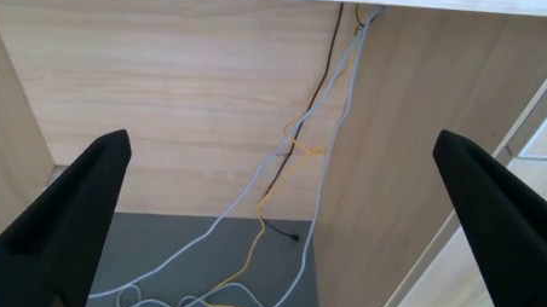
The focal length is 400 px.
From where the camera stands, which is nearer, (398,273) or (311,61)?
(398,273)

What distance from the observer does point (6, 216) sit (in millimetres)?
846

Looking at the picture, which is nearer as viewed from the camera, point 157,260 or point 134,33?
point 134,33

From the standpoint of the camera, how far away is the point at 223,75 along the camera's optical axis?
865 millimetres

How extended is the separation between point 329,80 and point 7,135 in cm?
70.9

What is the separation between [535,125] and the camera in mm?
371

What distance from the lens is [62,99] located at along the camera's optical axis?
91.1 cm

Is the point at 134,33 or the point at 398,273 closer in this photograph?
the point at 398,273

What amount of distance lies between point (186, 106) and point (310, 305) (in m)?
0.628

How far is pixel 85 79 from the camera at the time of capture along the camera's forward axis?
34.24 inches

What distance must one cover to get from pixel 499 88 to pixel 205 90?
0.630 m

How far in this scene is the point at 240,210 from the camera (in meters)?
1.213

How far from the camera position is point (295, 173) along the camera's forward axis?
1083 mm

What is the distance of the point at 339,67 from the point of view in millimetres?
827

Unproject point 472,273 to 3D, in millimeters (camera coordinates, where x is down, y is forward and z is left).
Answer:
(159, 527, -260)

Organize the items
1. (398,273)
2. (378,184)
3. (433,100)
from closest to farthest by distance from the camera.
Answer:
(433,100)
(398,273)
(378,184)

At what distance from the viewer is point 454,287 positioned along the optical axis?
0.550 m

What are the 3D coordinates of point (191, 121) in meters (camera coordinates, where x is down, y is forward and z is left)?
(-0.076, 0.960, 0.200)

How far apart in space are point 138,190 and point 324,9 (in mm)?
737

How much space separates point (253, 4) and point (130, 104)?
383 mm

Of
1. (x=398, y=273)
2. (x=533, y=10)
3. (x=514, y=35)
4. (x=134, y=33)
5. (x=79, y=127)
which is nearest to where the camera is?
(x=533, y=10)

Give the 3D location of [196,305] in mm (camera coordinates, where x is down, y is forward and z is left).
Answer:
(413, 1056, 209)

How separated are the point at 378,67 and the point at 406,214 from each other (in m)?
0.275
